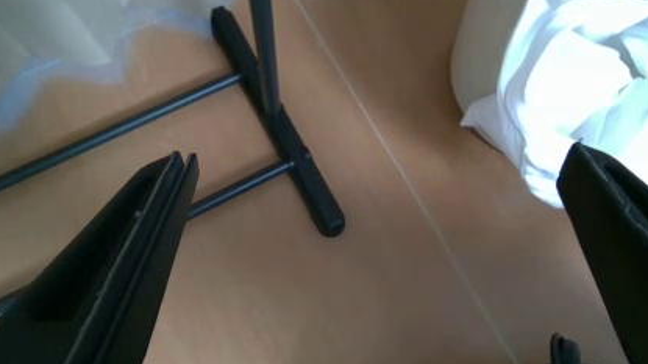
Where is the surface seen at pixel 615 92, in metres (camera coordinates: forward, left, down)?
(0.473, -0.276, -0.084)

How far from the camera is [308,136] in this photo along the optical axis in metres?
0.795

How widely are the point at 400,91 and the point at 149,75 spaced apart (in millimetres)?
401

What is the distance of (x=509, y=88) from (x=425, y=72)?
37.2 cm

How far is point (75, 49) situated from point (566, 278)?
0.778m

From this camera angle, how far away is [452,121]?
81.5 centimetres

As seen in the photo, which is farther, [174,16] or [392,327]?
[174,16]

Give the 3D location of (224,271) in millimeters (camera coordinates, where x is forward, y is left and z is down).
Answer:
(730, 141, 126)

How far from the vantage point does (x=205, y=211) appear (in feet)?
2.429

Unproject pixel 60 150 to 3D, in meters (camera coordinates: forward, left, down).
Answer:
(0.760, 0.386, -0.046)

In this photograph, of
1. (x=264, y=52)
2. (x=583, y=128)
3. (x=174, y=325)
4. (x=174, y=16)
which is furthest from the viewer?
(x=174, y=16)

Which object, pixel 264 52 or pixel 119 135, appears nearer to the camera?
pixel 264 52

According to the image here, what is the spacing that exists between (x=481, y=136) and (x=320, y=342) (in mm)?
403

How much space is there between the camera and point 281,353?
69.9 centimetres

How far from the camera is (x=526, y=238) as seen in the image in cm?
76.2

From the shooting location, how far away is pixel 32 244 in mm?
732

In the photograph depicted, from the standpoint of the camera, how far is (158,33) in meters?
0.841

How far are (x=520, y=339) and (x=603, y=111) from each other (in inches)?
14.90

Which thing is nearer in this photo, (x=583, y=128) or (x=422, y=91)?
(x=583, y=128)

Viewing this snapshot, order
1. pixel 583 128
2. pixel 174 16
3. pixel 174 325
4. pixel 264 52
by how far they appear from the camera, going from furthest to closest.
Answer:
pixel 174 16 → pixel 174 325 → pixel 264 52 → pixel 583 128

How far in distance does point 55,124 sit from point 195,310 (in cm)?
35.9

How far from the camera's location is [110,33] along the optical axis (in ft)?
2.481

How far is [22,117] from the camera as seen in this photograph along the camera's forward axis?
0.786 m
